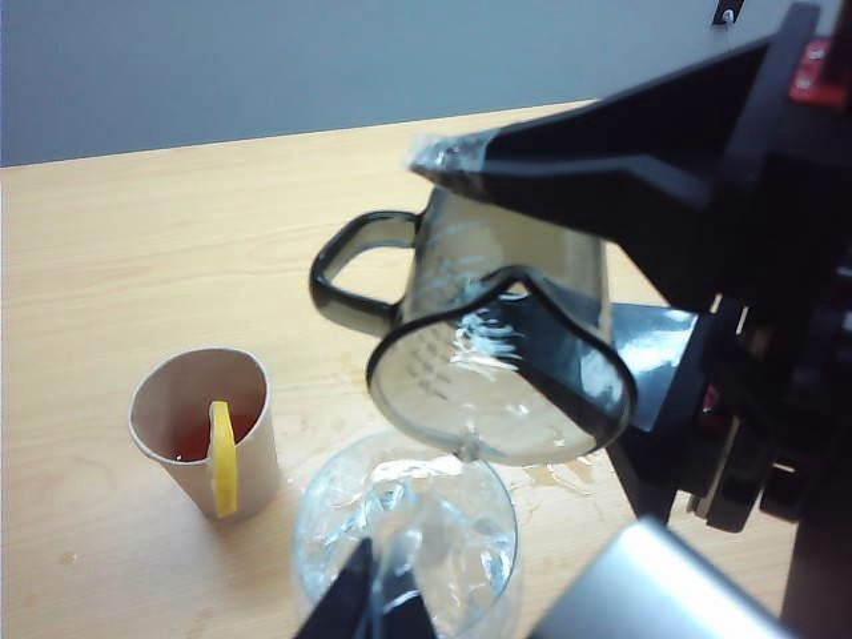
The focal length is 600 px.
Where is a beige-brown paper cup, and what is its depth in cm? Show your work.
Position in the image: (169, 405)
Edges: (193, 352), (211, 517)
Span in pixels = sqrt((211 - 193)^2 + (517 - 352)^2) = 166 px
Physical span ≈ 10.3 cm
Depth = focal length * physical span / span in pixels = 600 * 10.3 / 166 = 37.2 cm
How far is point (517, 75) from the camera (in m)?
1.72
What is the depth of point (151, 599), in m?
0.35
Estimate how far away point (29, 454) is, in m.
0.40
